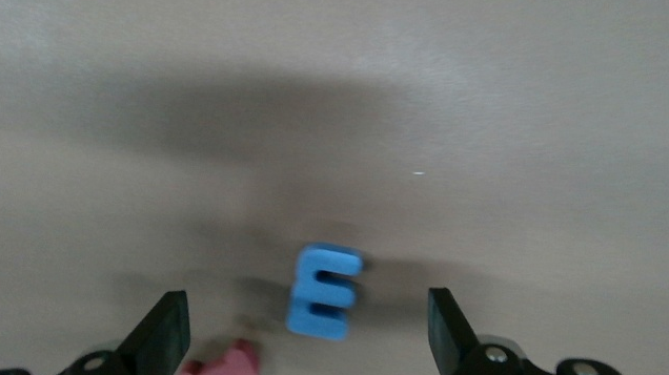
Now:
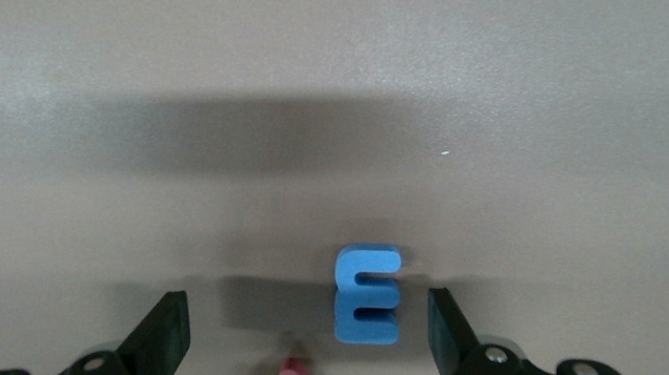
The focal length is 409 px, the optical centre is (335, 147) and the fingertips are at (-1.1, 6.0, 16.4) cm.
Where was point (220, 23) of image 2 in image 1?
[229, 11]
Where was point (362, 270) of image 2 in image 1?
[322, 268]
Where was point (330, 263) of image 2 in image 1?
[293, 257]
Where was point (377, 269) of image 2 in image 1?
[336, 269]
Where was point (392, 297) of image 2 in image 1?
[347, 298]
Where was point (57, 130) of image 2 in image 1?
[49, 85]
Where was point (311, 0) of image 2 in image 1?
[320, 7]
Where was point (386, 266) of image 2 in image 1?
[345, 268]
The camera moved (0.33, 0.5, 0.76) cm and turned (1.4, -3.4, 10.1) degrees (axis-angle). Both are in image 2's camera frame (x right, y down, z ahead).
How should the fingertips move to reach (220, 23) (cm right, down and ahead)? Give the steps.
In image 1: (229, 11)
Lens distortion: small
With the camera's turn undone = (229, 11) rotated by (-1.4, 3.4, -10.1) degrees = (234, 42)
Parallax in y = 42 - 23 = 19 px
Pixels from centre = 42 - 147 = -105 px
Depth = (focal length * move down - pixels from centre * move ahead) / parallax = (409 * 0.5 - (-105) * 0.76) / 19 = (204.5 - (-79.8)) / 19 = 284.3 / 19 = 15.0 cm
Right of the camera = (x - centre x) * depth / focal length = (220 - 335) * 15.0 / 409 = -4.2 cm
Down from the camera = (y - centre y) * depth / focal length = (23 - 147) * 15.0 / 409 = -4.5 cm
Offset = (right, down, depth) - fingertips = (-4.2, -4.5, 15.0) - (-1.1, 6.0, 16.4) = (-3.1, -10.5, -1.4) cm
Is that point where the fingertips would close? no
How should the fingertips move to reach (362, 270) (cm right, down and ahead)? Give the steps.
In image 1: (322, 268)
Lens distortion: small
With the camera's turn undone = (322, 268) rotated by (-1.4, 3.4, -10.1) degrees = (369, 277)
Parallax in x = 369 - 362 = 7 px, too small to triangulate
Depth ≈ 14.8 cm
Right of the camera = (x - centre x) * depth / focal length = (362 - 335) * 14.8 / 409 = 1.0 cm
Down from the camera = (y - centre y) * depth / focal length = (270 - 147) * 14.8 / 409 = 4.5 cm
Offset = (right, down, depth) - fingertips = (1.0, 4.5, 14.8) - (-1.1, 6.0, 16.4) = (2.1, -1.5, -1.6) cm
Is that point where the fingertips would close? maybe
